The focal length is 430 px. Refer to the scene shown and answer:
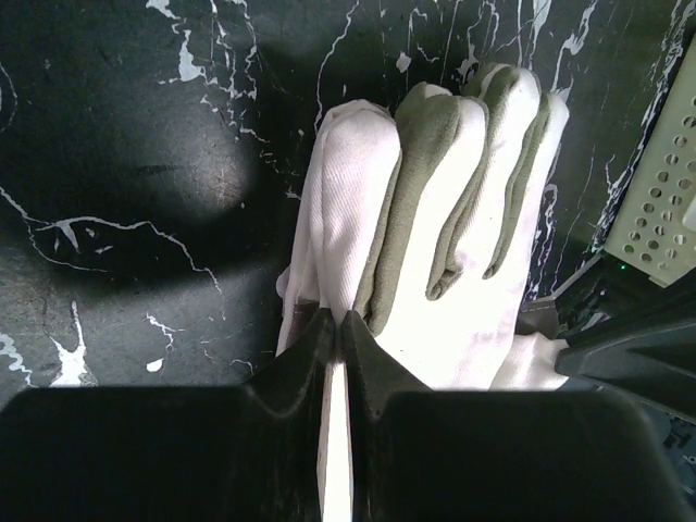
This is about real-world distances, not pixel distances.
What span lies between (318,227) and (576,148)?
0.22 m

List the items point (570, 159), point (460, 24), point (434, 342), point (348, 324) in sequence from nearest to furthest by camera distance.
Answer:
point (348, 324), point (460, 24), point (434, 342), point (570, 159)

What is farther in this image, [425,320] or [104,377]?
[425,320]

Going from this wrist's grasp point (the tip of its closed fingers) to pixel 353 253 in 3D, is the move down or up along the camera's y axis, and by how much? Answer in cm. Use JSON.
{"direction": "up", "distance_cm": 2.2}

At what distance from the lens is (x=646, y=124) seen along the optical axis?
12.67 inches

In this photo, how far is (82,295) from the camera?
11.9 cm

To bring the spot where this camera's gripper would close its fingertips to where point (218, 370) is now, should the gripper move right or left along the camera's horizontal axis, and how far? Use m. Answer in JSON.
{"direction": "left", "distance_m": 0.047}

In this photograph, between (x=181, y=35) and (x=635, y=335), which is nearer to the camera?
(x=181, y=35)

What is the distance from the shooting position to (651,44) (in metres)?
0.26

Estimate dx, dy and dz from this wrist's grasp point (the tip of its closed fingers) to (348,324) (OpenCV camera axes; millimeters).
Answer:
(3, -1, -24)

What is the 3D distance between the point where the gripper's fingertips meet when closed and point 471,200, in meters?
0.07

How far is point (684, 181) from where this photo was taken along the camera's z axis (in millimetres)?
329

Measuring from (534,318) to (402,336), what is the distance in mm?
130

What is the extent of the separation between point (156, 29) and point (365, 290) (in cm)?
9.3

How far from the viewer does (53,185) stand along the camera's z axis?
10.2cm

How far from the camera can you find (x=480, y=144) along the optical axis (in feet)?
0.44

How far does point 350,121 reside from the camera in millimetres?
120

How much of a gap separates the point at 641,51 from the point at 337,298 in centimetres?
26.0

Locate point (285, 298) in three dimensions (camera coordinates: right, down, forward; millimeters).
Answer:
(-21, 13, 169)

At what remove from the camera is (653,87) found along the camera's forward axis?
0.965ft

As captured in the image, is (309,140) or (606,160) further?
(606,160)

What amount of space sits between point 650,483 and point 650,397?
238 mm

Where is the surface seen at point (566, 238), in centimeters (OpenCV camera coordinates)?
(18.0, -2.1, 33.6)

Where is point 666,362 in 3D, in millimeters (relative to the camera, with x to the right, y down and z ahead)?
(159, 48, 206)

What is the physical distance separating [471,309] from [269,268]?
0.314 ft

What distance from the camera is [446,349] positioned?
19.9 centimetres

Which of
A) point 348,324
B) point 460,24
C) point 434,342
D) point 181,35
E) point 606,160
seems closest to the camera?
point 181,35
